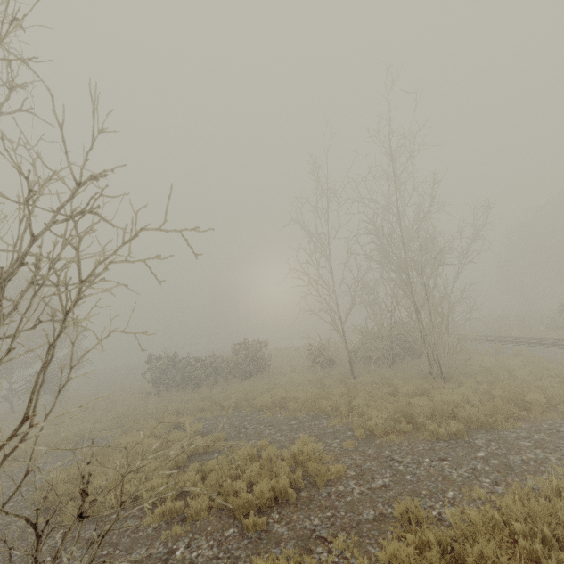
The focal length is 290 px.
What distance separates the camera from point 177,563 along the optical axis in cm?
560

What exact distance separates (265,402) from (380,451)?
7.88 meters

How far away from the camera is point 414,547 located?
480 centimetres

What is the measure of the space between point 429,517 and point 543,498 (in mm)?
2109

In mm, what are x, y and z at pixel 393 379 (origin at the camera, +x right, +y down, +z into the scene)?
(6293, 5537, 16096)

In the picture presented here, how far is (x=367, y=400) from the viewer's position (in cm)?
1318

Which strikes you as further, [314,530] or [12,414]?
[12,414]

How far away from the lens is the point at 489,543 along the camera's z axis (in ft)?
15.0

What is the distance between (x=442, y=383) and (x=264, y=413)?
8.71 m

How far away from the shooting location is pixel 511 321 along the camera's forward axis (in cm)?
2683

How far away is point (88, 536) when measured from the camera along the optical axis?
685 cm

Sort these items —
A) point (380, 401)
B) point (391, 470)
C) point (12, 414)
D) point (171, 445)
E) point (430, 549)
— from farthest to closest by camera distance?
point (12, 414), point (380, 401), point (171, 445), point (391, 470), point (430, 549)

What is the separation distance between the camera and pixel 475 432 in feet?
29.9

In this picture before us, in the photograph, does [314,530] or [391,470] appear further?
[391,470]

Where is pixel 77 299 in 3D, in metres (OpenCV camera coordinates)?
(-2.23, 0.20, 3.09)

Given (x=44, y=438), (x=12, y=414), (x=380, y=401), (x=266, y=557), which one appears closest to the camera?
(x=266, y=557)

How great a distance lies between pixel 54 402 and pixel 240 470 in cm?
666

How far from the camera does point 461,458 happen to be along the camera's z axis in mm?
7755

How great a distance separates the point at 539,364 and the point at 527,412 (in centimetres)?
637

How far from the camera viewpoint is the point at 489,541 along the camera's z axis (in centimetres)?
457

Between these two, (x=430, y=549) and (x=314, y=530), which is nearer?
(x=430, y=549)
